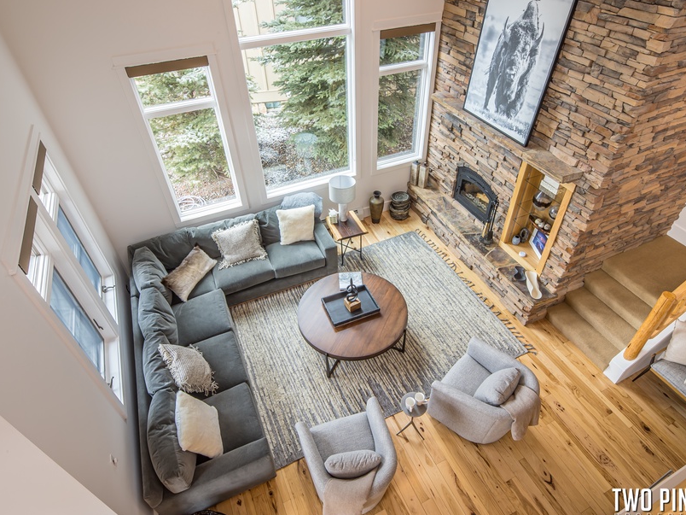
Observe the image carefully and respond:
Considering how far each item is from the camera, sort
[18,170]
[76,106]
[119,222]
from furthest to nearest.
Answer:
[119,222] > [76,106] > [18,170]

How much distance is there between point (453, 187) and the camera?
5.61 m

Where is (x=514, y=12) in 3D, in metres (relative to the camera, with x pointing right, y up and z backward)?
(1.62, 2.31, -3.85)

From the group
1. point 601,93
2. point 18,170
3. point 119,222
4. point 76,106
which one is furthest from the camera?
point 119,222

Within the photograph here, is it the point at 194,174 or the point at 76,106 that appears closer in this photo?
the point at 76,106

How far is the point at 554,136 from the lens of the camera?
3.85 meters

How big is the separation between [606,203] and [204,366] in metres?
3.91

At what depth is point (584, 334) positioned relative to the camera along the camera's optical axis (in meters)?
4.30

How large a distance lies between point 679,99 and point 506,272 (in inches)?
87.9

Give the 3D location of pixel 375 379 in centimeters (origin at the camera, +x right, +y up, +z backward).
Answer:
(33, -121, -413)

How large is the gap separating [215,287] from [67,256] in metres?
1.77

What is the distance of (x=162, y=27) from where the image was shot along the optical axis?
384 centimetres

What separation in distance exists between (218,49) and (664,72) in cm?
382

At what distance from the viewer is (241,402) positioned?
3587 mm

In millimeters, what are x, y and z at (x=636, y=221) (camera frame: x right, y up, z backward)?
(3060, 372, -4186)

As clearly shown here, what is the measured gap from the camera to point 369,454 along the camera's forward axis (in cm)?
284

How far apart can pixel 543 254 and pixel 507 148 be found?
3.98ft

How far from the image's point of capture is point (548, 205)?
4573 mm

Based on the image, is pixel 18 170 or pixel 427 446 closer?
pixel 18 170

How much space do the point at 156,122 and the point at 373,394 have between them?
3529 mm

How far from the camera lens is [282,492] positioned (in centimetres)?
342

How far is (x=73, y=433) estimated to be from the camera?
2259 mm
